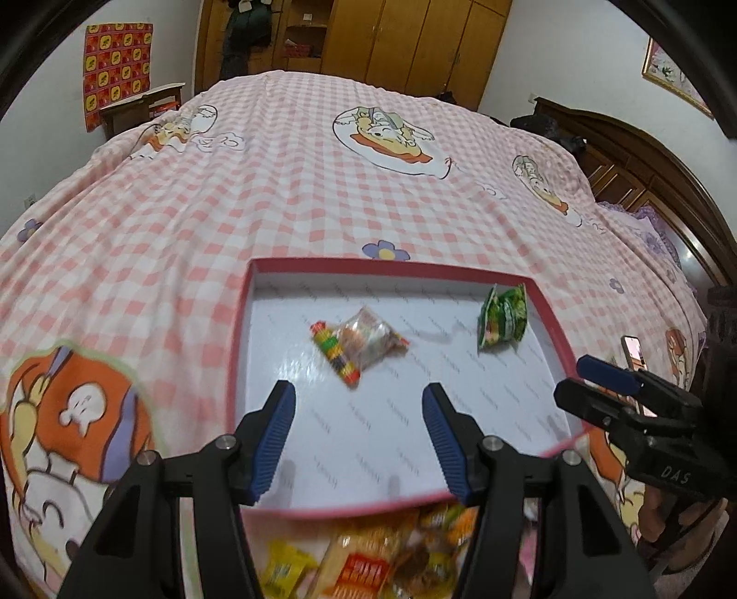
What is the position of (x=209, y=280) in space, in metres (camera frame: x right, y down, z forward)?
(-0.121, -0.028, 0.207)

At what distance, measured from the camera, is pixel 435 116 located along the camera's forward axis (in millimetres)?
673

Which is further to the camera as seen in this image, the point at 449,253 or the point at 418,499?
the point at 449,253

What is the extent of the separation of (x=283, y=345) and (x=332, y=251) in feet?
0.374

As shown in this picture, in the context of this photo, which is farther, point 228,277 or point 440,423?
point 228,277

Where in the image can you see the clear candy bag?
(357,343)

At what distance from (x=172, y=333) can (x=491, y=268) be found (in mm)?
334

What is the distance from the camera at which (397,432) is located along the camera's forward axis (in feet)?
0.566

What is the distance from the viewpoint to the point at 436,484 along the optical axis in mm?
155

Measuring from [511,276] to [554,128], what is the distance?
1.388m

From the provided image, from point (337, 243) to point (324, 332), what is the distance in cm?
11.4

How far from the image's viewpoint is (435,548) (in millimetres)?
118

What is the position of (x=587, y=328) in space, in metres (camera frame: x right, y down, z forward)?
(0.287, 0.016, 0.263)

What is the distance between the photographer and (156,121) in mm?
457

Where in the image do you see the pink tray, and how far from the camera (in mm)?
[240, 332], 170 mm

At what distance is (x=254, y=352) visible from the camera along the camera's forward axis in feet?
0.606

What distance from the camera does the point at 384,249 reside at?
0.944 feet

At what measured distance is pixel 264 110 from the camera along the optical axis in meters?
0.490

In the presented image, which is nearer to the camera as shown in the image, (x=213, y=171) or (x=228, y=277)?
(x=228, y=277)
